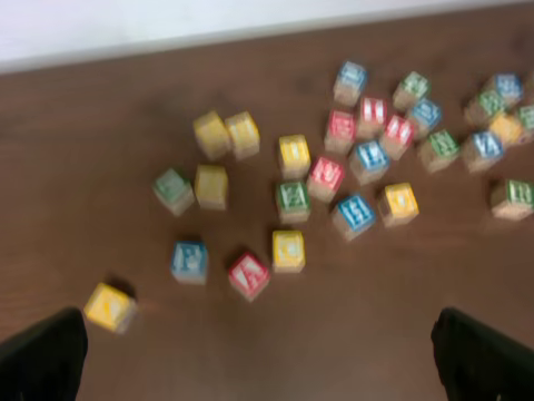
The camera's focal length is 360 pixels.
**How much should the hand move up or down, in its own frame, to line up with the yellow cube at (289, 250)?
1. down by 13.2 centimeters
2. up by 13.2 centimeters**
1. down by 13.2 centimeters

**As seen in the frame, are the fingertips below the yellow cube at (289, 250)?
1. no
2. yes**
2. yes

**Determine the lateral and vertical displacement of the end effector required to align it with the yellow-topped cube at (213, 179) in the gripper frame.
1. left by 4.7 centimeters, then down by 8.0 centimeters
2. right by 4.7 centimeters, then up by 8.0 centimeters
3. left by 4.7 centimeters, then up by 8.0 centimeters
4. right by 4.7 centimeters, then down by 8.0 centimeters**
1. left by 4.7 centimeters, then down by 8.0 centimeters

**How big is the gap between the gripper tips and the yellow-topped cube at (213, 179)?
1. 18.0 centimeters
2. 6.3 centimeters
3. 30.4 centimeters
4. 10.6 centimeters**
3. 30.4 centimeters

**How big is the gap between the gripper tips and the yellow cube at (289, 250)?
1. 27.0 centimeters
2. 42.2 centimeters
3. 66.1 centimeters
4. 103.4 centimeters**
1. 27.0 centimeters

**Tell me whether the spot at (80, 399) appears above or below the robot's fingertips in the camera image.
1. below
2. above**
1. below

